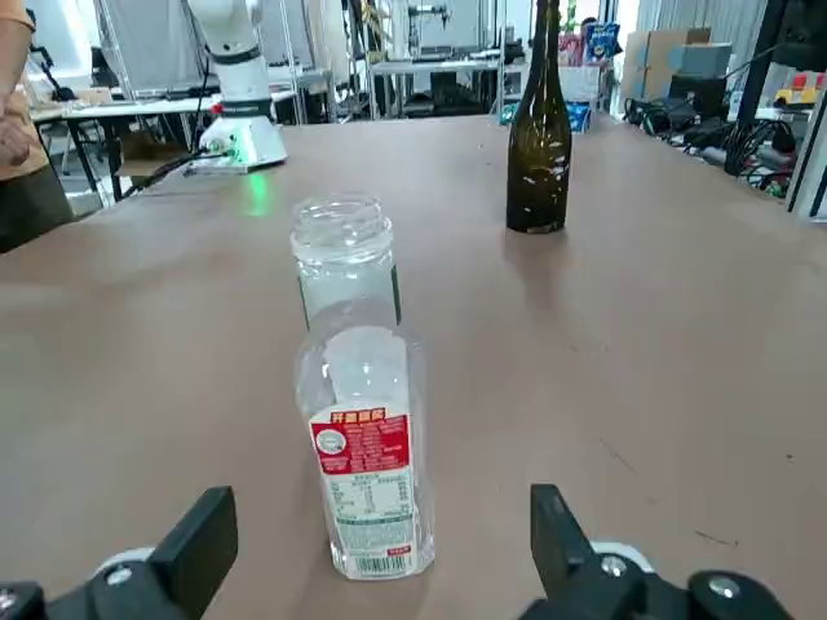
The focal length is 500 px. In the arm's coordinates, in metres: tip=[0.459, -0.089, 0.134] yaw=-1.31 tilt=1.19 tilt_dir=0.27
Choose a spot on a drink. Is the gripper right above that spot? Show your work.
Drink: pixel (361, 441)
Spot straight below the gripper: below the picture
Gap right in the picture ≈ -0.016 m
Gap up in the picture ≈ 0.053 m
Picture right, in the arm's axes = (cos(yaw), sin(yaw)) = (cos(-1.31), sin(-1.31)) = (0.258, -0.966)
Picture up, in the arm's axes = (-sin(yaw), cos(yaw)) = (0.966, 0.258)
Move = gap right * picture right + gap up * picture up = -0.016 * (0.258, -0.966) + 0.053 * (0.966, 0.258) = (0.047, 0.029) m
New position = tip + move = (0.459, -0.089) + (0.047, 0.029) = (0.506, -0.060) m
Length of the move = sqrt(0.047^2 + 0.029^2) = 0.055 m
Lined up (within 0.02 m)? 0.055 >= 0.02, so no
